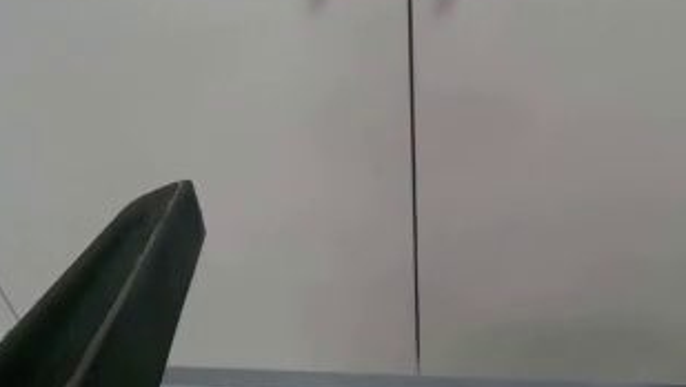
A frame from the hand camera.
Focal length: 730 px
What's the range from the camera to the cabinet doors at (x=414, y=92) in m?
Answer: ~0.521 meters
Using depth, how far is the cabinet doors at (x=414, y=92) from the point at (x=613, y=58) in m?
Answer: ~0.139 meters
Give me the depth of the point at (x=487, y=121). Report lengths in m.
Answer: ~0.526 meters
